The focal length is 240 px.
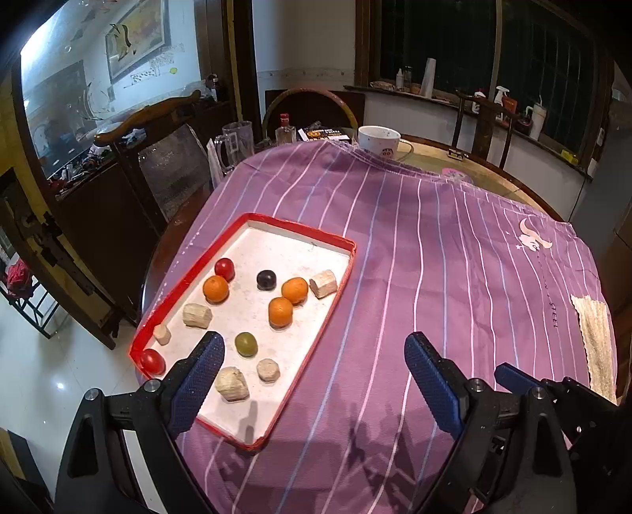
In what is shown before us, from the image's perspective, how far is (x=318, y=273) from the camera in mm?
316

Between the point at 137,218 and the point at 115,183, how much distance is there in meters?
0.24

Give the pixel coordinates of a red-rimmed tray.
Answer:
(339, 273)

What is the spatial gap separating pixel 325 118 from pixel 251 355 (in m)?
1.77

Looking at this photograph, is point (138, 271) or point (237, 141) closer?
point (237, 141)

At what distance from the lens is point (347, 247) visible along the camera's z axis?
0.35 metres

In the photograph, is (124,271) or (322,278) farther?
(124,271)

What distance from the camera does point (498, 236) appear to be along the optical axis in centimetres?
39.9

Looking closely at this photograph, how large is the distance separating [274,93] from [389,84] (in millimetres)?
896

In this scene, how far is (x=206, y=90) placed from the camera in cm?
107.9

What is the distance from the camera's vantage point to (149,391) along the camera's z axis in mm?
63

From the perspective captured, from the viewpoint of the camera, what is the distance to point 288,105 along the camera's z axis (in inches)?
62.27

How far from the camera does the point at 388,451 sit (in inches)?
7.35

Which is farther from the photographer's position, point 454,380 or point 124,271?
point 124,271

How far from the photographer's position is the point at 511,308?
287mm

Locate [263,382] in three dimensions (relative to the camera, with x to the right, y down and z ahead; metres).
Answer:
(-0.057, 0.128, 0.241)

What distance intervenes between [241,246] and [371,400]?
297mm

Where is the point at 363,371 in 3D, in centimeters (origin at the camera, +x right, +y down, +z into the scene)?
(5.4, 11.7, 24.9)
